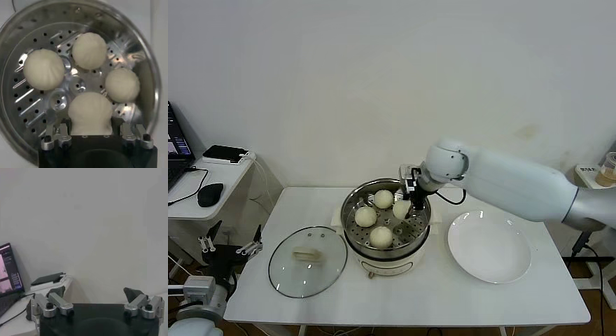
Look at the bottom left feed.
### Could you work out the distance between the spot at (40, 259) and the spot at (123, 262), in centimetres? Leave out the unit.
39.2

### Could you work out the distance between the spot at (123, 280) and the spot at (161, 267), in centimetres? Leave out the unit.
17.5

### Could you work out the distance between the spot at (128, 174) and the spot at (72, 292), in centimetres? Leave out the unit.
57.3

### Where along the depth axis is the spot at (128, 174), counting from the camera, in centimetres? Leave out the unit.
57.9

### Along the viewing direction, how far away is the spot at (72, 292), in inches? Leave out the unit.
29.2

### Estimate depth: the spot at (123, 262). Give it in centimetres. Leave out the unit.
65.8

